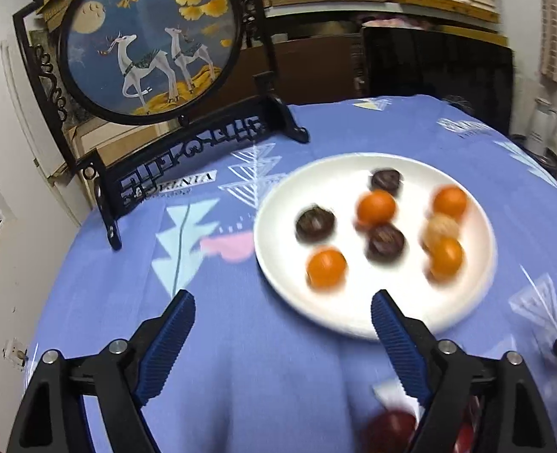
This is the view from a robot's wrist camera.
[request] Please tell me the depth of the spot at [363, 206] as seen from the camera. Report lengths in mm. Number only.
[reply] 256
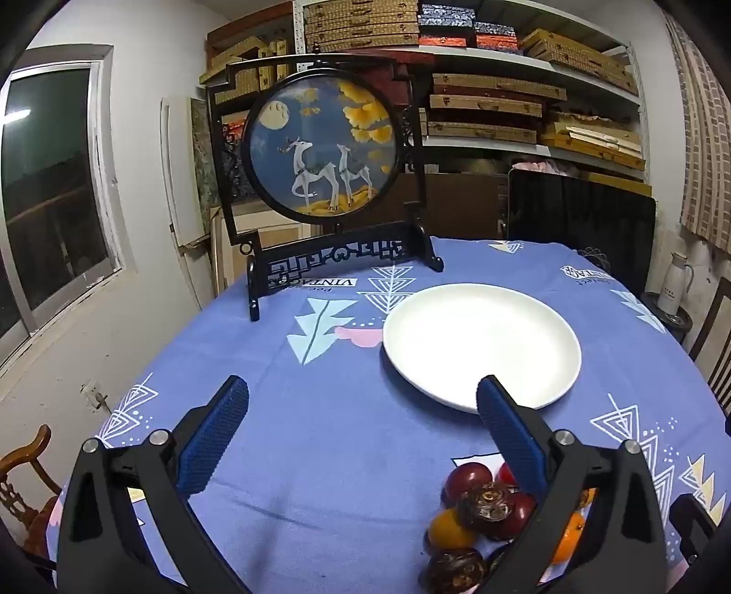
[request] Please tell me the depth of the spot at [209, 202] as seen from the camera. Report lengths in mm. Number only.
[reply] 1365
